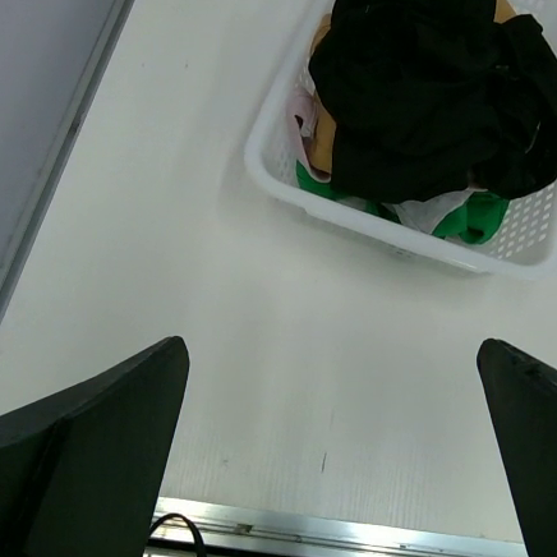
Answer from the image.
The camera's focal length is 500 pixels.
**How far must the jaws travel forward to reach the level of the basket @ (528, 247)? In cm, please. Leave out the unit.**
21.4

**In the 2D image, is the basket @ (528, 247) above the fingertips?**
yes

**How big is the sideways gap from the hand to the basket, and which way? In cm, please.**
right by 15.5

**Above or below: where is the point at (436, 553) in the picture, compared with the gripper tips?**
below

